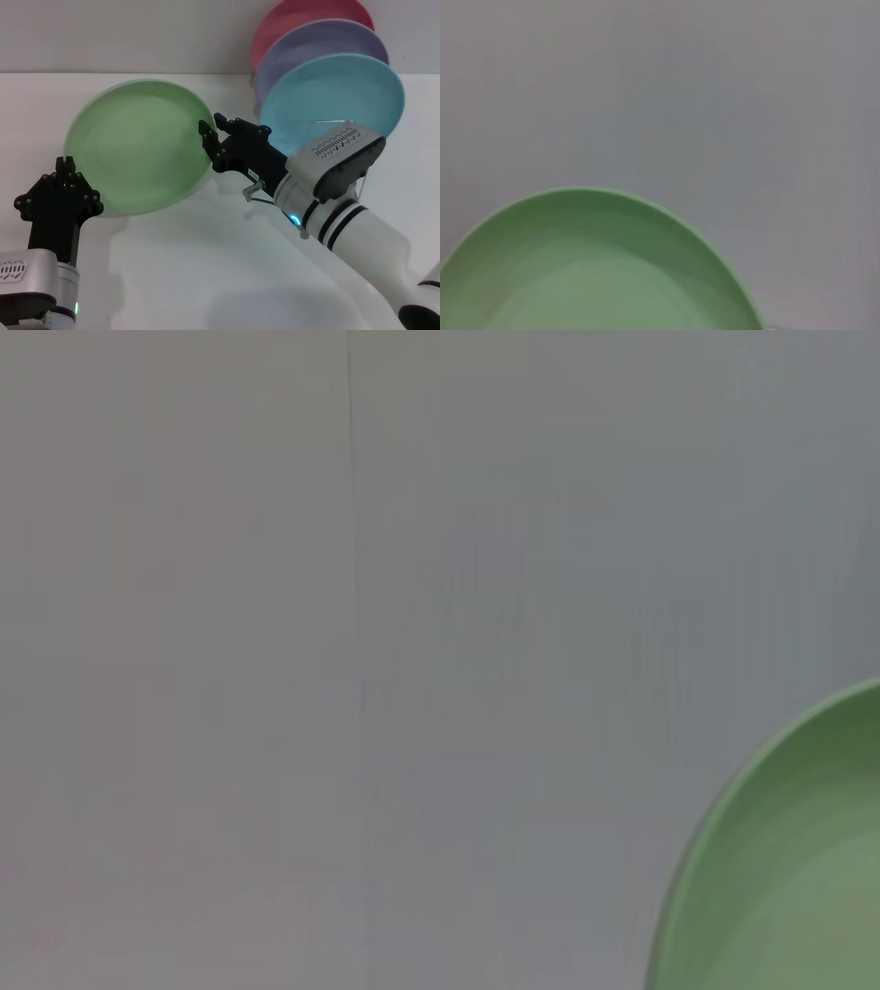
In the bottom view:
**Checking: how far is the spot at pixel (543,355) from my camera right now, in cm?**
approx. 48.1 cm

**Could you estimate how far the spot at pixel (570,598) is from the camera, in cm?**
approx. 48.5 cm

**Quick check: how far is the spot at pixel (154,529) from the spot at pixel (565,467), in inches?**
approx. 9.5 in

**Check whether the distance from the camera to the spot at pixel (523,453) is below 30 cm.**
no

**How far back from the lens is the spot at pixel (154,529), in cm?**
approx. 49.5 cm

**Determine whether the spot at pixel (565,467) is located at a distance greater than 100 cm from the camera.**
no

